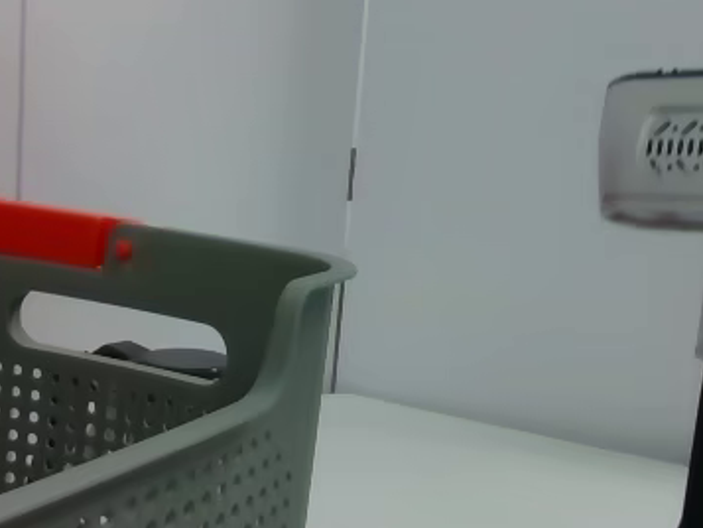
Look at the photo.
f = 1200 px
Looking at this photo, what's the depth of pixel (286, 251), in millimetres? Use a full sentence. As far as I can tell, pixel (286, 251) is 482 millimeters from the camera.
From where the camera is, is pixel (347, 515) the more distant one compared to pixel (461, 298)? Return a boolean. False
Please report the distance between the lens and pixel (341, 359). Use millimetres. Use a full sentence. The depth at pixel (341, 359) is 1018 millimeters.
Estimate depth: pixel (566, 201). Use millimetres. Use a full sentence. In this image, the depth of pixel (566, 201) is roughly 934 millimeters.
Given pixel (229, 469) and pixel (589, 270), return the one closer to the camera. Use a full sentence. Looking at pixel (229, 469) and pixel (589, 270), the camera sits closer to pixel (229, 469).
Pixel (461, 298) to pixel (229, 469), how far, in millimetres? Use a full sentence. In the real scene, pixel (461, 298) and pixel (229, 469) are separated by 603 millimeters, point to point.
